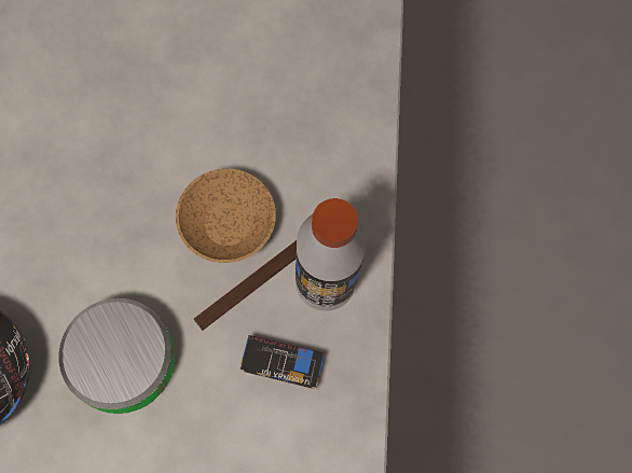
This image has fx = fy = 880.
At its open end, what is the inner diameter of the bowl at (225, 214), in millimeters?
76
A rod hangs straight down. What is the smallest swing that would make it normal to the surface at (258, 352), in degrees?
0
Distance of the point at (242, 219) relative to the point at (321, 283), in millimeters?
126
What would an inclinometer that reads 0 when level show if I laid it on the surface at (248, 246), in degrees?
49
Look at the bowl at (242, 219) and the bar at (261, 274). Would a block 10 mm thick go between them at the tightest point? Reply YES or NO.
YES
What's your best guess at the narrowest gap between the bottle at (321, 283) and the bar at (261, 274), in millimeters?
5
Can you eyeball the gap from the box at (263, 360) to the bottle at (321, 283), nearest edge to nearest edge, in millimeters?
36
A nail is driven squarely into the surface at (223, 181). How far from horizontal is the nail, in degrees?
39
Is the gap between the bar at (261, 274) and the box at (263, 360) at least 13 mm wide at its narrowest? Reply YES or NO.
YES
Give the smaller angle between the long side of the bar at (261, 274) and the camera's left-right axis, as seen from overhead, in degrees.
39
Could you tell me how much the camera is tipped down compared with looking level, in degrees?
72
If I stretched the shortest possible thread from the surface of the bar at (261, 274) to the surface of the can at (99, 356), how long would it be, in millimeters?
22
